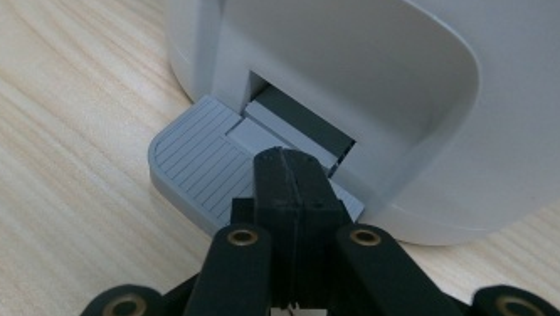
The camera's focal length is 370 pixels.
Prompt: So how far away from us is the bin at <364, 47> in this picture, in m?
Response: 0.085 meters

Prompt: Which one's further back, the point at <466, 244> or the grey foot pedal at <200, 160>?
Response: The point at <466, 244>

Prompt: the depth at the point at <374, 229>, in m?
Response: 0.073 meters

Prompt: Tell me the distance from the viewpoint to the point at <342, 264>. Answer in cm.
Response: 6.6 centimeters

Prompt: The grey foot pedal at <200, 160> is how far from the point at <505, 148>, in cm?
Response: 8.1 centimeters

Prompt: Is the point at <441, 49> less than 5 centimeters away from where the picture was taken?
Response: No

